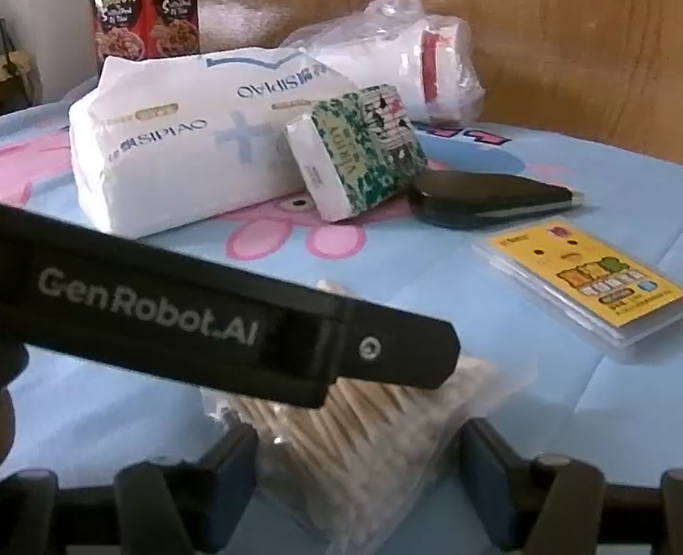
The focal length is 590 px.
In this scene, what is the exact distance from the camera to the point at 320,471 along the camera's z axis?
0.128m

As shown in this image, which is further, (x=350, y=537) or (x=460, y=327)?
(x=460, y=327)

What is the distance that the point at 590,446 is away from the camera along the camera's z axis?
15.8 cm

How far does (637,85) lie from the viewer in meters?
0.443

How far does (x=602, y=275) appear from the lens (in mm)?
221

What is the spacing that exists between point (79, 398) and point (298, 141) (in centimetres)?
16.0

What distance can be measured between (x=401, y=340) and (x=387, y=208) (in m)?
0.200

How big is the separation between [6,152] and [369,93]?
1.169ft

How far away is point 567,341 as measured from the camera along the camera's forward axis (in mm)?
203

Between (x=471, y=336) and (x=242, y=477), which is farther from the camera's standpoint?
(x=471, y=336)

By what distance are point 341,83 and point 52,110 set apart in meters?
0.416

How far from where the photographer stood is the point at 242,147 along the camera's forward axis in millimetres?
303

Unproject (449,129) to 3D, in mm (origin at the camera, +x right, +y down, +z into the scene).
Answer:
(83, -116, 453)

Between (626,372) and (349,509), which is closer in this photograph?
(349,509)

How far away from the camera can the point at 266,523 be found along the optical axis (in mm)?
132

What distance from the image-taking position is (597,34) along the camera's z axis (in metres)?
0.448

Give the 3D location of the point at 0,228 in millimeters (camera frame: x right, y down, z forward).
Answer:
(-47, -7, 74)

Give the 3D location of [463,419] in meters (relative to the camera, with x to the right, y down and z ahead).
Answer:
(0.029, 0.033, 0.137)

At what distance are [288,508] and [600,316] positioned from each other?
12.9cm

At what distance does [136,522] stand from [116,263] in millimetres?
35

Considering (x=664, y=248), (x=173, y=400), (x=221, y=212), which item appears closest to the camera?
(x=173, y=400)

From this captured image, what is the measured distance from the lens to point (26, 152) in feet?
1.520

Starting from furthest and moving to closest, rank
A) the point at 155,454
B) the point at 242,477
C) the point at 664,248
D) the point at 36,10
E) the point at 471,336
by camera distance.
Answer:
the point at 36,10
the point at 664,248
the point at 471,336
the point at 155,454
the point at 242,477
